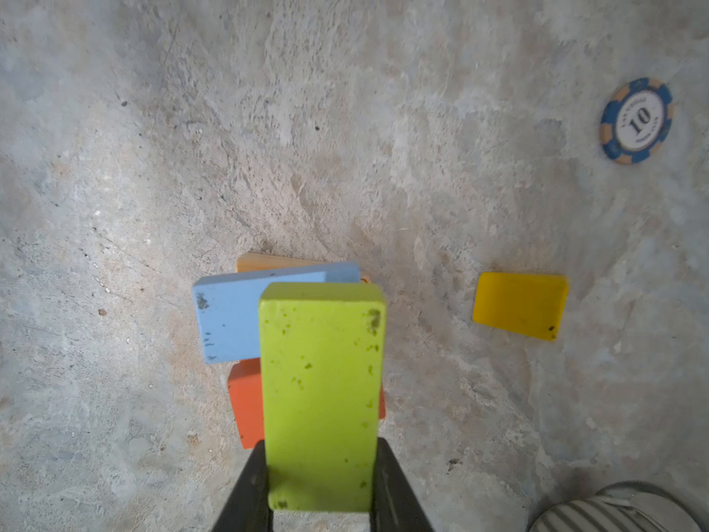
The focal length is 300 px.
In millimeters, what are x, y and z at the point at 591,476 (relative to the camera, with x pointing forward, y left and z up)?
(234, -175, -147)

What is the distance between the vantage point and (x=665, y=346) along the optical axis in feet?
0.735

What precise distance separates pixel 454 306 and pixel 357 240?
72 mm

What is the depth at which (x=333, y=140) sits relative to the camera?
0.157 metres

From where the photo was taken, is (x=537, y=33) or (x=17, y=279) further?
(x=537, y=33)

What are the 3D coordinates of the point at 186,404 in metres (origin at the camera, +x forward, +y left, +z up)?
(0.163, 0.100, -0.077)

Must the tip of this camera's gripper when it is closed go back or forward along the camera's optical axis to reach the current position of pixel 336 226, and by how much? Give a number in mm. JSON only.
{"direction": "forward", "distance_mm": 75}

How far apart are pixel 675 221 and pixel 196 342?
0.966 feet

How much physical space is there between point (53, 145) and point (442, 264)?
206 millimetres

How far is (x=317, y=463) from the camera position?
0.248 ft

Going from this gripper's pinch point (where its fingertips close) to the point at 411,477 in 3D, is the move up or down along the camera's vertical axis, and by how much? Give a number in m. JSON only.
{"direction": "down", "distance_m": 0.080}

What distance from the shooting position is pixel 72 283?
0.140 m

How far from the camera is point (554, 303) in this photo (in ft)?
0.547

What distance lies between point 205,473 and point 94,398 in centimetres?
7.9

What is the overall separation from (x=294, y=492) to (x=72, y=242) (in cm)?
15.7

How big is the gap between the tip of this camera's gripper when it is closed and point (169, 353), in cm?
11.5

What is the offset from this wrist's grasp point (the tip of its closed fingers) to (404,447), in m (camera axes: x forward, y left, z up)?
(0.108, -0.044, -0.058)

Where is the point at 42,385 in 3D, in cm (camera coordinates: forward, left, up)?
(14.4, 17.4, -6.2)

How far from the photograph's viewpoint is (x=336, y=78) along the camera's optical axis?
0.153 m

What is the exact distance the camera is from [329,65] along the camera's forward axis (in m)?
0.151

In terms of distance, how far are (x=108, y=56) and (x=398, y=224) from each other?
157 mm

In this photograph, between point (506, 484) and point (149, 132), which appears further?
point (506, 484)

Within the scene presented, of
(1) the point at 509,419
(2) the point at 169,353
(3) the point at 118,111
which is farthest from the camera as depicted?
(1) the point at 509,419

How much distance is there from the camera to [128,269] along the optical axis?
0.476ft

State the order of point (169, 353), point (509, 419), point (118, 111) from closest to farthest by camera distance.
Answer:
1. point (118, 111)
2. point (169, 353)
3. point (509, 419)

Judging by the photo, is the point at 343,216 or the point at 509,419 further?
the point at 509,419

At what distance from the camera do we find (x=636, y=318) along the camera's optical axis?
215 millimetres
